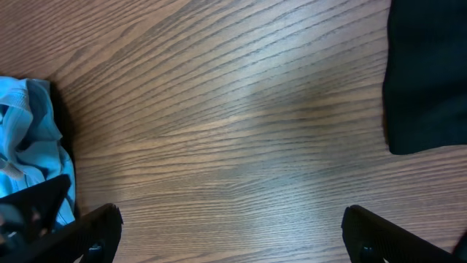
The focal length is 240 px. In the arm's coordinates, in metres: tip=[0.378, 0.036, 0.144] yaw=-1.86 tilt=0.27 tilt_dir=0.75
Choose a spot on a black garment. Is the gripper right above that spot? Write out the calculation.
Black garment: at (425, 81)
Going straight down, the gripper lands at: (267, 122)
Offset right in the picture ≈ 0.126 m
Offset up in the picture ≈ 0.044 m
Picture right, in the arm's axes = (cos(yaw), sin(yaw)) = (cos(-1.86), sin(-1.86)) = (-0.285, -0.958)
Picture up, in the arm's axes = (-sin(yaw), cos(yaw)) = (0.958, -0.285)
Move = offset right × picture right + offset up × picture up = 0.126 × (-0.285, -0.958) + 0.044 × (0.958, -0.285) = (0.006, -0.133) m
New position = tip + move = (0.378, 0.036) + (0.006, -0.133) = (0.384, -0.097) m
Length of the move = √(0.006² + (-0.133)²) = 0.133 m
Lined up (within 0.02 m)? 0.133 ≥ 0.02, so no
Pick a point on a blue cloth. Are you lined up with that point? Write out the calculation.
Blue cloth: at (31, 150)
Going straight down, the gripper lands at: (267, 122)
Offset right in the picture ≈ -0.261 m
Offset up in the picture ≈ -0.039 m
Picture right, in the arm's axes = (cos(yaw), sin(yaw)) = (cos(-1.86), sin(-1.86)) = (-0.285, -0.958)
Picture up, in the arm's axes = (-sin(yaw), cos(yaw)) = (0.958, -0.285)
Move = offset right × picture right + offset up × picture up = -0.261 × (-0.285, -0.958) + (-0.039) × (0.958, -0.285) = (0.037, 0.261) m
New position = tip + move = (0.378, 0.036) + (0.037, 0.261) = (0.415, 0.297) m
Length of the move = √(0.037² + 0.261²) = 0.264 m
Lined up (within 0.02 m)? 0.264 ≥ 0.02, so no
